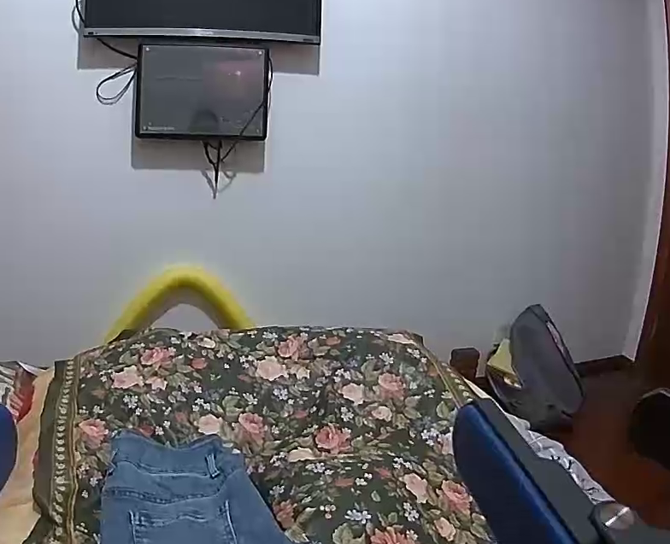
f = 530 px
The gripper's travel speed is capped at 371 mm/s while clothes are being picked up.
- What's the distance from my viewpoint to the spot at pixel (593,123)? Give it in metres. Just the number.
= 2.03
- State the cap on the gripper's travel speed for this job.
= 371 mm/s
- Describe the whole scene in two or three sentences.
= A bed with a dark floral cover stands against a plain pale wall, with a pair of blue jeans lying on it and a yellow arch-shaped object behind it. Two dark screens with hanging cables are mounted on the wall above. A grey bag sits on the brown floor to the right, and blue and grey parts of what may be the robot or gripper show at the lower edges.
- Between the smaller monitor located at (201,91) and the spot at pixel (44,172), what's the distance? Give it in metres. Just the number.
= 0.56
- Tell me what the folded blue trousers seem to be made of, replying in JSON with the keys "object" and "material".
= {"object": "blue trousers", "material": "denim"}
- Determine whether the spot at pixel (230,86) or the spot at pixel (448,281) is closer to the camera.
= spot at pixel (230,86)
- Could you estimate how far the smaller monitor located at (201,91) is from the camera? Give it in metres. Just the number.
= 1.46
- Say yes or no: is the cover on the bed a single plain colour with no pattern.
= No, it has a floral pattern.
